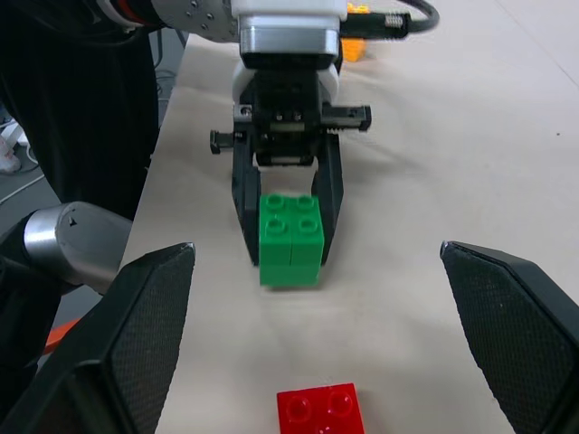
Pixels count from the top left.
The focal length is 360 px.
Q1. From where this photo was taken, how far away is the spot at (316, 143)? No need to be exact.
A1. 21 cm.

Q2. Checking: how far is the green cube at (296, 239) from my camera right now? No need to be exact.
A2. 17 cm.

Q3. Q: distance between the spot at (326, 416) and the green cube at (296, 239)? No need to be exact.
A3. 8 cm.

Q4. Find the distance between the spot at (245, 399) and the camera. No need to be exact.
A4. 17 cm.

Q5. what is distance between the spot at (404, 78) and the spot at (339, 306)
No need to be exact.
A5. 24 cm.

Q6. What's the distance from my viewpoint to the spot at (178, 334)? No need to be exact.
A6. 9 cm.

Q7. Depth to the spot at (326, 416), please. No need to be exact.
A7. 13 cm.

